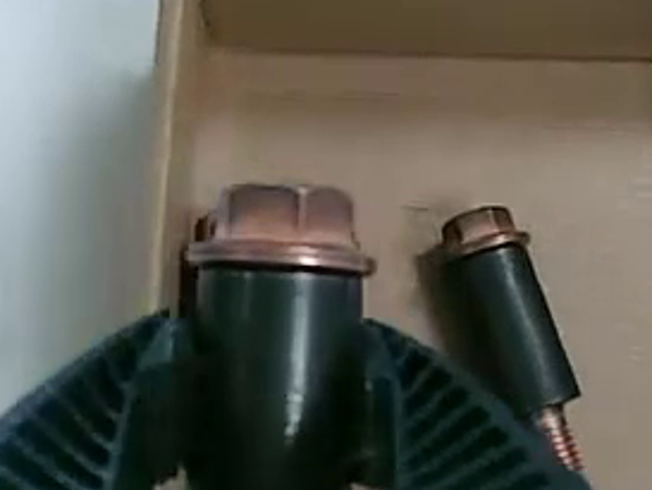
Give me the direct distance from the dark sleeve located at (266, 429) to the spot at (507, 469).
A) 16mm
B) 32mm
B) 32mm
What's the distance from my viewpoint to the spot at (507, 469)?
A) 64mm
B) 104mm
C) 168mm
B) 104mm
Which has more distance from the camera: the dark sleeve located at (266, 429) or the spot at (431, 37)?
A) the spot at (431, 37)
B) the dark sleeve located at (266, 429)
A) the spot at (431, 37)
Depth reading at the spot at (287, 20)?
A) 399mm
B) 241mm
B) 241mm
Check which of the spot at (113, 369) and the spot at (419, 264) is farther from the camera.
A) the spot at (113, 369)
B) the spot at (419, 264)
B) the spot at (419, 264)
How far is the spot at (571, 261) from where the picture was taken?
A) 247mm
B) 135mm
A) 247mm
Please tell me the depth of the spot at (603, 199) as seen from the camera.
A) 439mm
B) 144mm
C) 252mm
C) 252mm
